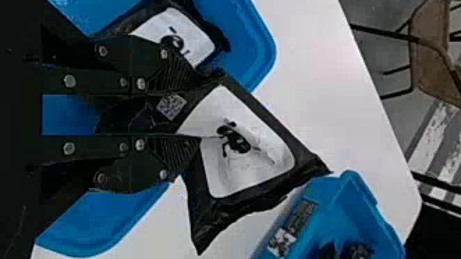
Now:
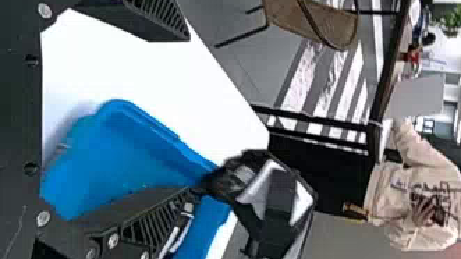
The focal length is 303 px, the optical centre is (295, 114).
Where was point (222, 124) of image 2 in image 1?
[389, 189]
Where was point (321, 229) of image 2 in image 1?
out of view
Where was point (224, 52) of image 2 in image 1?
hidden
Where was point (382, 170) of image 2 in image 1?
out of view
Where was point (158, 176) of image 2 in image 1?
[342, 228]
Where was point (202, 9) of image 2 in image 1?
hidden
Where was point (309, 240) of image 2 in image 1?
out of view
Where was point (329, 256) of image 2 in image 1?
out of view
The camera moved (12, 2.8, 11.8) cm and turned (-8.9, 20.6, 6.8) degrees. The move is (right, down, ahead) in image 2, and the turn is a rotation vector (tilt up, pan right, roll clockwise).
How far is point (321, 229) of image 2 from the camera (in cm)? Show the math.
Match in image 1: out of view, so can't triangulate
Depth ≈ 239.4 cm
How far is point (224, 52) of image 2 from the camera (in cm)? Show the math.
Match in image 1: hidden, so can't triangulate
Depth ≈ 178.8 cm
